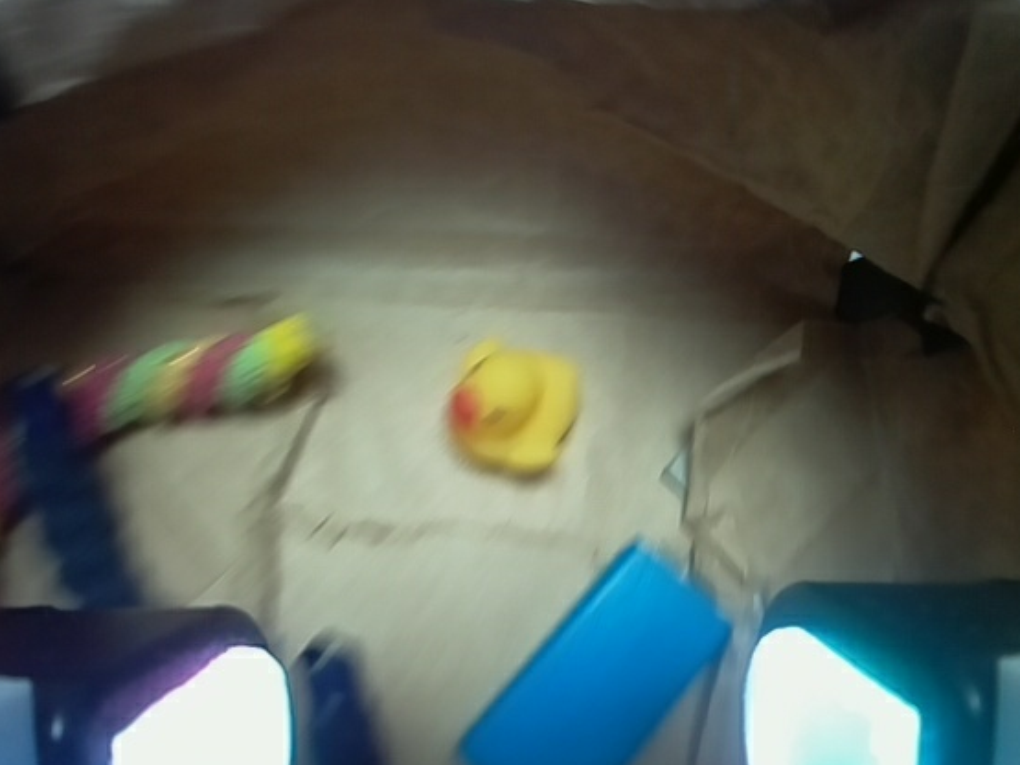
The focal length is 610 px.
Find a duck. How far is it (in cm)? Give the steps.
Pixel: (515, 396)
Edges: (496, 470), (528, 351)
Span in pixels = √((528 − 496)² + (470 − 351)²) = 123 px
Real span ≈ 3.0 cm
Distance from the camera = focal length × real span ÷ span in pixels = 610 × 3.0 ÷ 123 = 14.9 cm
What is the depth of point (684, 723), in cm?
13.9
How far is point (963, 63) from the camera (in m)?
0.084
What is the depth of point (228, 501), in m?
0.150
